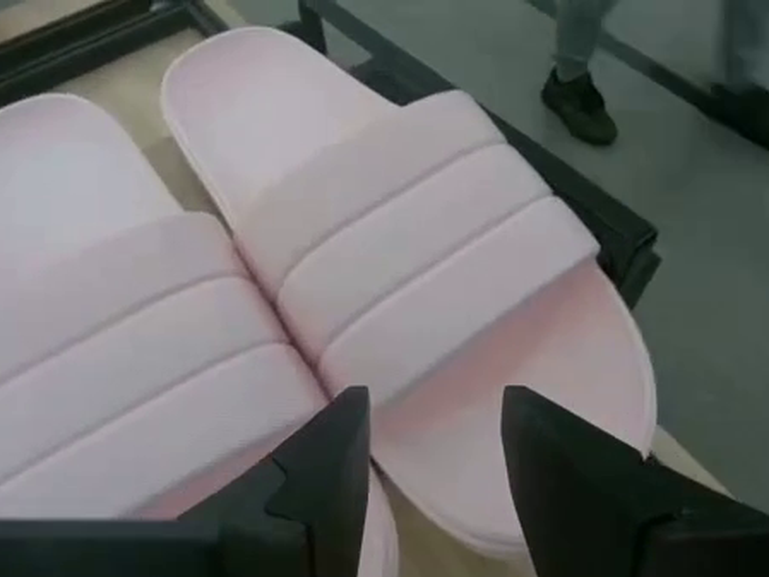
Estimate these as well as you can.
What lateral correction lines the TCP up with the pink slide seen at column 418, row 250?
left 1 millimeter
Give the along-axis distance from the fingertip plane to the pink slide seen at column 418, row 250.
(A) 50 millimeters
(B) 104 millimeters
A
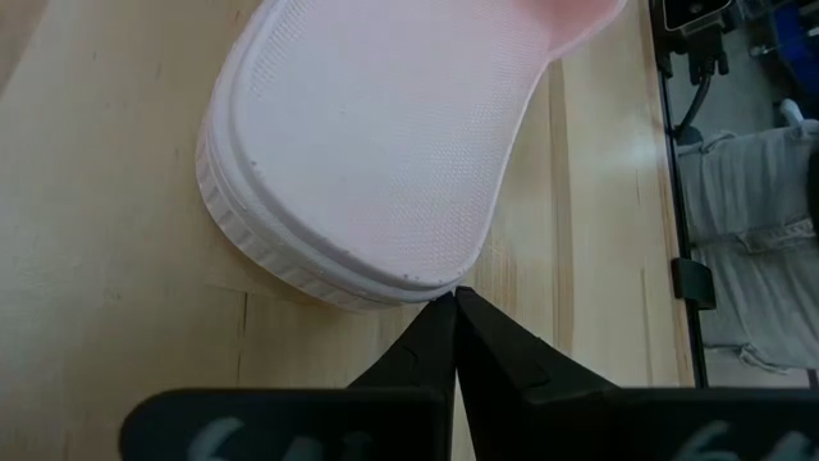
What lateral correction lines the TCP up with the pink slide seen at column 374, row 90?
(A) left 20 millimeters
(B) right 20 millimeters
A
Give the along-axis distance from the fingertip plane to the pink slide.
16 millimeters
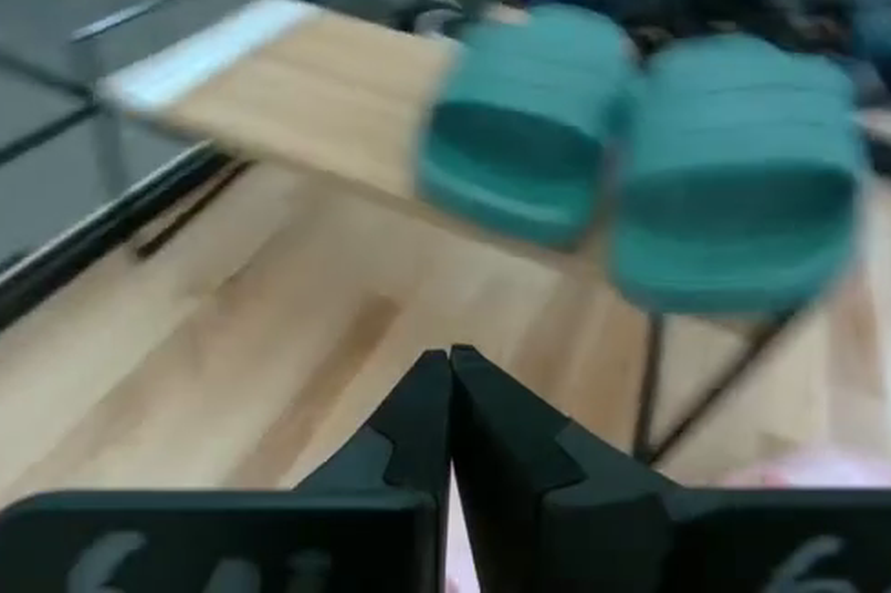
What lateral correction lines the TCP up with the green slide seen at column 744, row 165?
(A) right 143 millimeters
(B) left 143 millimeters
A
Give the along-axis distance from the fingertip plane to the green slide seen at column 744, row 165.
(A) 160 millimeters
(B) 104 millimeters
A
